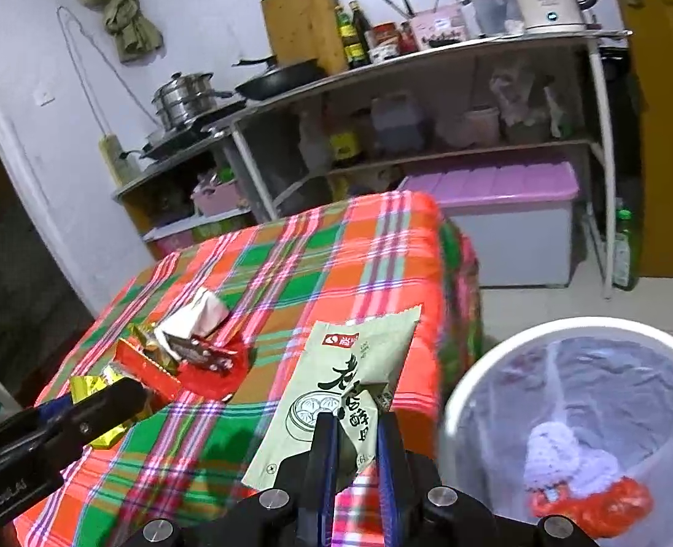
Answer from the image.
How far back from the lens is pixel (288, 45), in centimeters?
123 cm
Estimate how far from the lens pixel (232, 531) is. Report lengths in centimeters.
6 cm
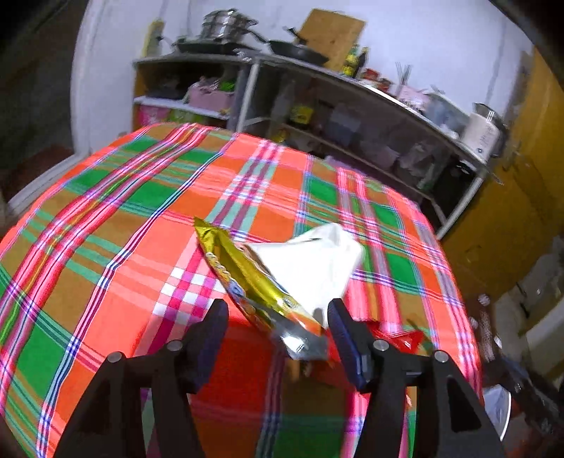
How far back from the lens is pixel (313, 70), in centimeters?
59 cm
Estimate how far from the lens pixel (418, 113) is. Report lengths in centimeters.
65 cm
